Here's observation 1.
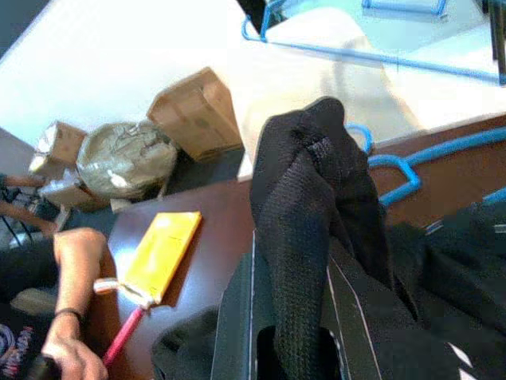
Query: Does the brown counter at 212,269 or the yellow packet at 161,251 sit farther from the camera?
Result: yellow packet
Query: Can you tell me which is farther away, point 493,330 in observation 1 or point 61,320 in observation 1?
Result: point 61,320 in observation 1
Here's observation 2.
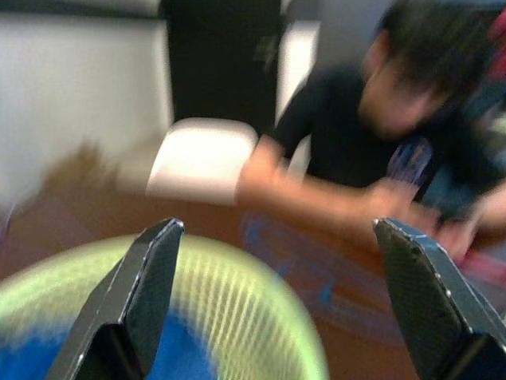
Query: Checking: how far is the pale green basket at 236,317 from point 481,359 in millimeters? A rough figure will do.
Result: 322
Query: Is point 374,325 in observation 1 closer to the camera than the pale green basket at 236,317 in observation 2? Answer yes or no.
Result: Yes
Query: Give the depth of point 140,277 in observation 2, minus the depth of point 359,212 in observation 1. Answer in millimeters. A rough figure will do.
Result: -44
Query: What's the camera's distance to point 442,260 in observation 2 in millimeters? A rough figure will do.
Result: 79
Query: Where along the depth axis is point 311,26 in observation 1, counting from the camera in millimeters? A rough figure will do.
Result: 490
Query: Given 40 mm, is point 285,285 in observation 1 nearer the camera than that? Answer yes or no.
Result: No
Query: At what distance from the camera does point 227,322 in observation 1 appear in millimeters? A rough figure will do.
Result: 64
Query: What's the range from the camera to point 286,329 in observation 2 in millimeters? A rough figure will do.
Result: 309
